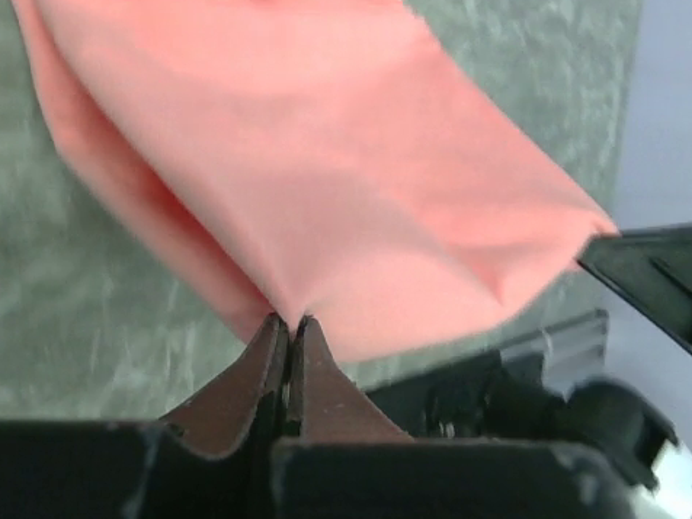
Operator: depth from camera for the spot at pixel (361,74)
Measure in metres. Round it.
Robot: Looking through the camera, the spot at pixel (361,74) is about 0.33 m away.
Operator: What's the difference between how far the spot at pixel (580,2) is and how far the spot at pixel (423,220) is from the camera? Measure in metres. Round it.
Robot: Relative to the camera, the spot at pixel (580,2) is deeper than the spot at pixel (423,220) by 0.29 m.
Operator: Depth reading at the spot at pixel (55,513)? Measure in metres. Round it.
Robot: By my estimate, the spot at pixel (55,513) is 0.03 m from the camera.
